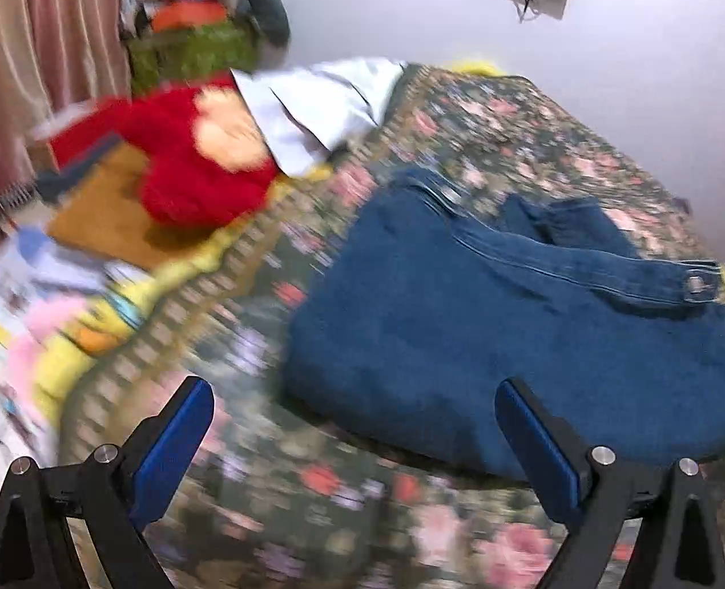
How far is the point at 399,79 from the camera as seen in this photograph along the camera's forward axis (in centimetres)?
60.7

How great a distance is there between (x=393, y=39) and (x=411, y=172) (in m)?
1.313

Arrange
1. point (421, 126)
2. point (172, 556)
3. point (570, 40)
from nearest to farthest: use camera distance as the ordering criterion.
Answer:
1. point (172, 556)
2. point (421, 126)
3. point (570, 40)

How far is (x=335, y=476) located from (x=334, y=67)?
745 mm

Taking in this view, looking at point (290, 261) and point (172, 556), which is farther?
point (290, 261)

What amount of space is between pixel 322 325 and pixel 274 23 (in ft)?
5.071

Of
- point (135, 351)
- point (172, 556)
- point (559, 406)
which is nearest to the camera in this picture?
point (172, 556)

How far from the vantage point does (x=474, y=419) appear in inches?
7.87

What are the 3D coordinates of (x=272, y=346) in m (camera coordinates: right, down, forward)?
(-0.058, 0.034, 0.220)

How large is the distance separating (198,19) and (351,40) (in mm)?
659

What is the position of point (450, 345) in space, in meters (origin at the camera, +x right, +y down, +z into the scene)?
(0.059, 0.034, 0.229)

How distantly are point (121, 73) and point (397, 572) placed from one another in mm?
1746

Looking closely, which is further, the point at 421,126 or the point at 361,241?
the point at 421,126

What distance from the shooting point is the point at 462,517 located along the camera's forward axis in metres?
0.214

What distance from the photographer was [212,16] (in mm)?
938

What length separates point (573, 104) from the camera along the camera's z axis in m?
1.134

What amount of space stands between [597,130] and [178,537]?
1.761 m

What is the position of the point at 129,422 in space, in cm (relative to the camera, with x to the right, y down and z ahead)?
(-13.7, 7.7, 16.5)

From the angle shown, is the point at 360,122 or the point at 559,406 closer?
the point at 559,406

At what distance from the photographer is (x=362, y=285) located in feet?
0.713

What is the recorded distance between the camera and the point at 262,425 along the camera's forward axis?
0.635 feet

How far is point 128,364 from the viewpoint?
19.1 cm

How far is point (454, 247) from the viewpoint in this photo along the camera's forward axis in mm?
286
